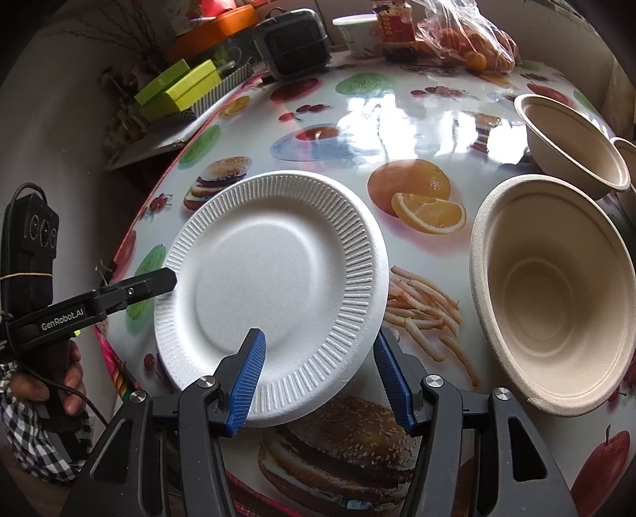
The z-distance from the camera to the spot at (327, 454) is 111 mm.
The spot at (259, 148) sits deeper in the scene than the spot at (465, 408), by 195 mm.
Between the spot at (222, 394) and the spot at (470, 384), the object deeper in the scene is the spot at (470, 384).
